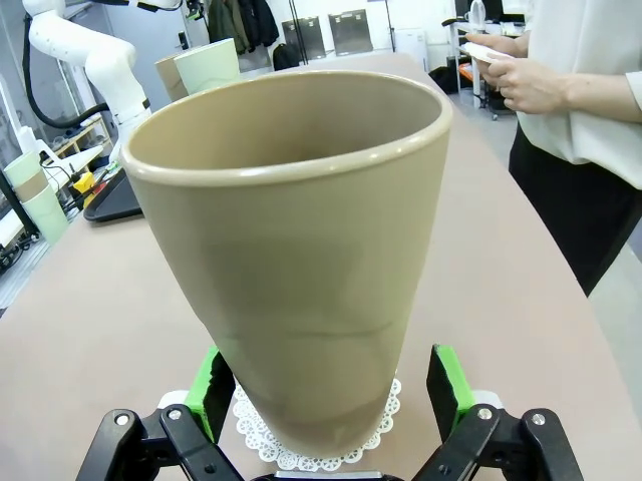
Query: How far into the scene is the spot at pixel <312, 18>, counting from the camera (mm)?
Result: 3516 mm
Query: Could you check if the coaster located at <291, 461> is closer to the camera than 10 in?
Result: yes
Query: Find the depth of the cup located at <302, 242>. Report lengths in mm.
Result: 65 mm
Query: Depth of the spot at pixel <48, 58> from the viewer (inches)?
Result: 97.5 in
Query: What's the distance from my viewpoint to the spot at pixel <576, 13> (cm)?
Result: 33.1 cm
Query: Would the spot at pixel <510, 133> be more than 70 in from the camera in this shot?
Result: yes
